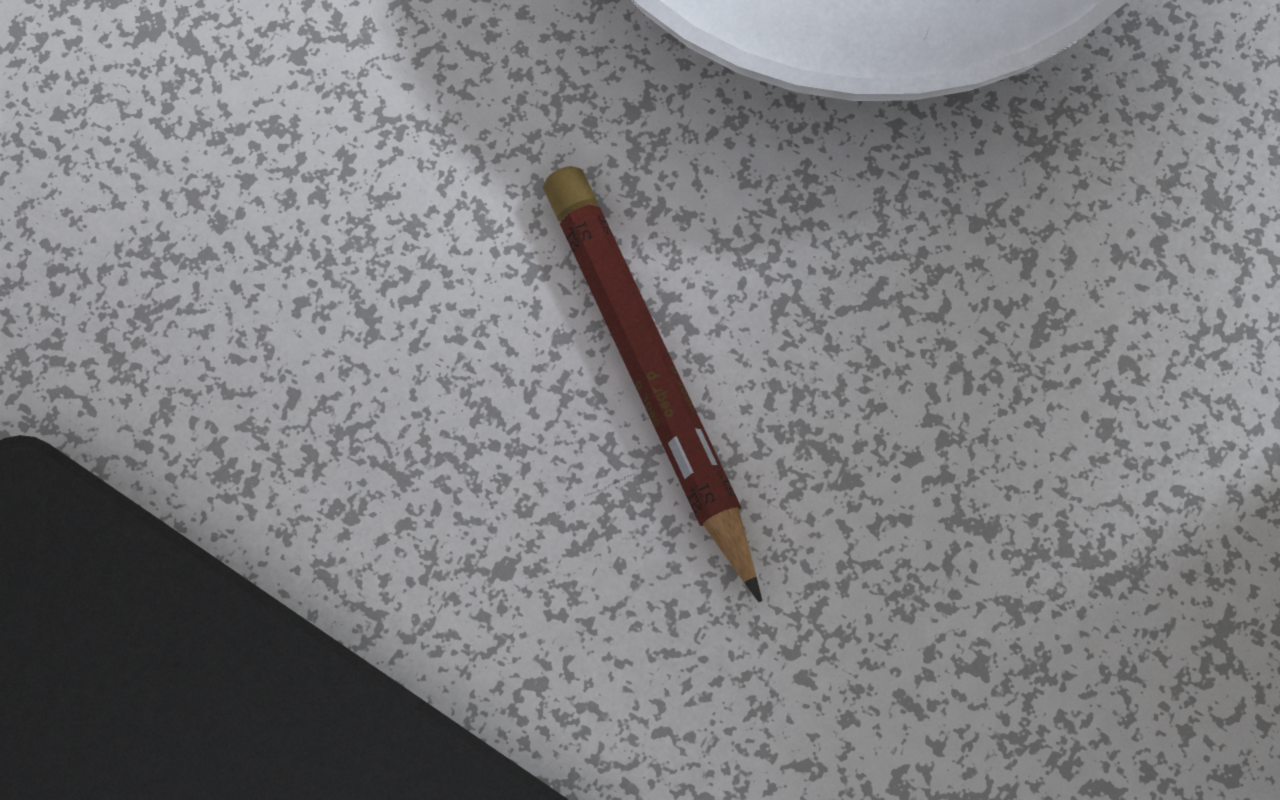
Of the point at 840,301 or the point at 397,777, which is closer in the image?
the point at 397,777

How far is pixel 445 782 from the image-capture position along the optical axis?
36.4 cm

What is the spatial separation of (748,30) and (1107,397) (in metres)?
0.092

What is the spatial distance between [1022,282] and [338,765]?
147 mm

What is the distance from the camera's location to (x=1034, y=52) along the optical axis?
380 mm

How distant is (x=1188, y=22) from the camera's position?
416mm

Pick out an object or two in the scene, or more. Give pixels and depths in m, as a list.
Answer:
- pencil [651,367]: 0.389 m

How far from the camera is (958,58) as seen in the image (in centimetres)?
39.9

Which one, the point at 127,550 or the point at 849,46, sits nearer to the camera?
the point at 127,550

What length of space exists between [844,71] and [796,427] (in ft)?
0.210

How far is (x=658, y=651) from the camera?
38.2cm

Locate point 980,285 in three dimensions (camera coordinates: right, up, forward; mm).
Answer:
(61, 20, 401)

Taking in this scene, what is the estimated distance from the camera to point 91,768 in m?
0.365

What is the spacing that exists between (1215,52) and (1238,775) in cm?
13.3

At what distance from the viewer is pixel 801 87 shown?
1.248 feet

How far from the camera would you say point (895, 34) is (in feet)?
1.342

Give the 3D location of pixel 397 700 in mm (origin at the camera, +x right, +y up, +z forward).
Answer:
(-40, -49, 368)

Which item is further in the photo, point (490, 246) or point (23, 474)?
point (490, 246)
